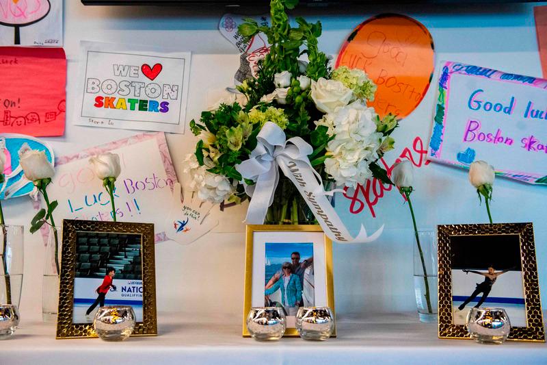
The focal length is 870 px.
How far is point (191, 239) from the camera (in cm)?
209.8
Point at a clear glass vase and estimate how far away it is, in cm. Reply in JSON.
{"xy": [51, 275], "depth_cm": 186.9}
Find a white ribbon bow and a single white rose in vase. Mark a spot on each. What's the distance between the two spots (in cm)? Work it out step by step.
White ribbon bow: pixel (298, 175), depth ≈ 174.5 cm
Single white rose in vase: pixel (406, 190), depth ≈ 193.2 cm
Gap across the image ≈ 24.6 cm
Depth gap = 193.2 − 174.5 = 18.7 cm
Total distance = √(gap across the image² + depth gap²) = √(24.6² + 18.7²) = 30.9 cm
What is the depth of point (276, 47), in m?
1.84
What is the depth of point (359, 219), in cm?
210.7
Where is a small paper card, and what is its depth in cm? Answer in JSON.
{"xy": [132, 87], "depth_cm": 212.4}
